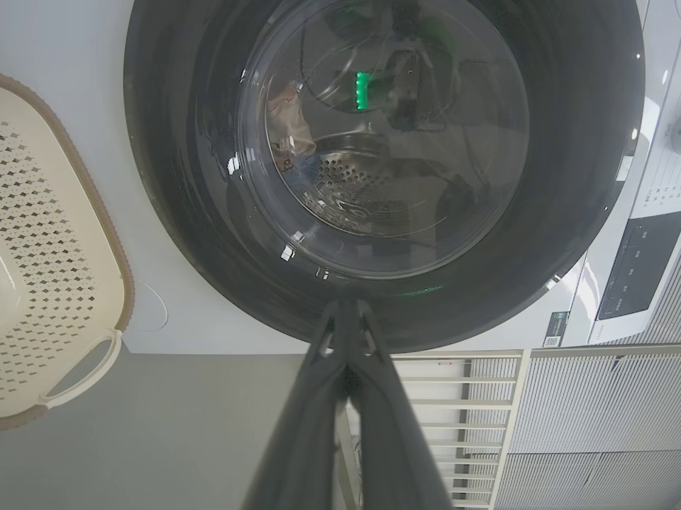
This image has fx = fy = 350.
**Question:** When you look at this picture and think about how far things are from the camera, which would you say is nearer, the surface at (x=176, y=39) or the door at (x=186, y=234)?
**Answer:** The surface at (x=176, y=39)

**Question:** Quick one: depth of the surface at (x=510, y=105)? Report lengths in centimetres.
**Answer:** ~34 cm

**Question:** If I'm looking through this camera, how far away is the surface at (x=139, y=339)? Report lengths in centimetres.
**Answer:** ~57 cm

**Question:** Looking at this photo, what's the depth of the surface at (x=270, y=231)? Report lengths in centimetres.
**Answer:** ~41 cm

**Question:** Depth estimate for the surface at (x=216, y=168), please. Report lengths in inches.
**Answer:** ~14 in

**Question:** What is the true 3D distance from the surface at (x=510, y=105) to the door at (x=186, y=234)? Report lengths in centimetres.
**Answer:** ~37 cm

